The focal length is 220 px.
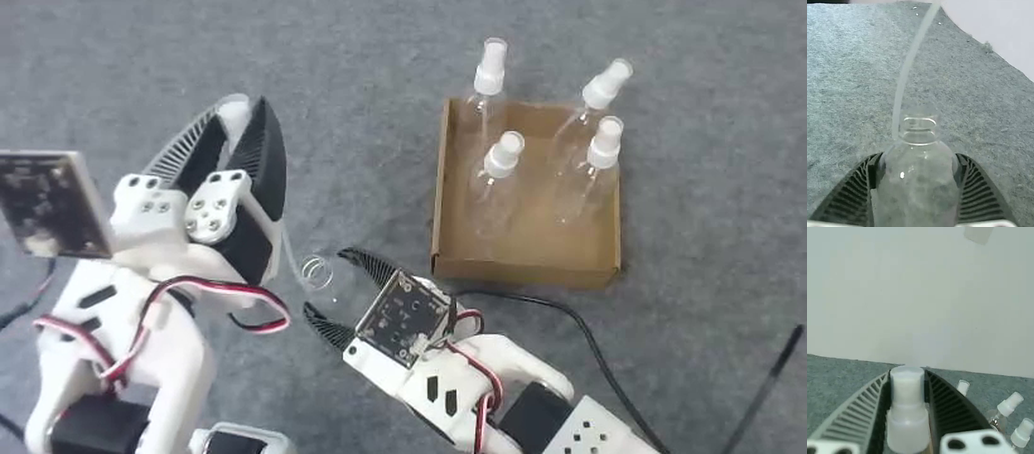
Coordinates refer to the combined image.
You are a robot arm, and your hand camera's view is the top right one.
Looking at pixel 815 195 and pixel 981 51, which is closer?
pixel 815 195

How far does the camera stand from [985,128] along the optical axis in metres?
0.320

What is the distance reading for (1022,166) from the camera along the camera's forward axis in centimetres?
28.6

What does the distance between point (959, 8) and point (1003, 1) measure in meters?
0.126

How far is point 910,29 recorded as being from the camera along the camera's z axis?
0.458 m

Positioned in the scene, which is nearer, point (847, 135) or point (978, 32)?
point (847, 135)

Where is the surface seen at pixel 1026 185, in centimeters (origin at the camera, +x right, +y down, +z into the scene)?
(12.8, 8.7, 26.8)

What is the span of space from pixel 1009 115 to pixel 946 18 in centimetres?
30.7

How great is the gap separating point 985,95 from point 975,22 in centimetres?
24.9

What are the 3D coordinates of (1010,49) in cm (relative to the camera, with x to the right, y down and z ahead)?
(19.4, -13.8, 48.1)

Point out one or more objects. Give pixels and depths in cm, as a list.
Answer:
- tube (905, 69): 37.0 cm

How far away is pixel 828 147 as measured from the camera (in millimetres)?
249

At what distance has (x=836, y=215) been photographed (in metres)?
0.081

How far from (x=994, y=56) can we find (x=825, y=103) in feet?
1.116

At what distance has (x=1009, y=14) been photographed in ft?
1.511

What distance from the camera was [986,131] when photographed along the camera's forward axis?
0.316 metres

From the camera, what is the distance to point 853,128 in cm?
27.0

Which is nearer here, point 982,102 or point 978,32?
point 982,102
